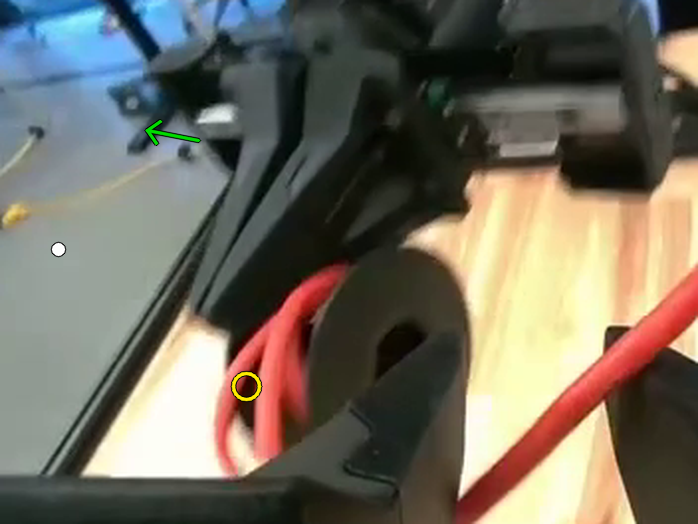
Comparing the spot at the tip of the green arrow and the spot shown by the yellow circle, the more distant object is the spot at the tip of the green arrow.
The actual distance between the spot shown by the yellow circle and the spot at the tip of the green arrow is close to ten feet.
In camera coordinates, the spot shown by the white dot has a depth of nine feet.
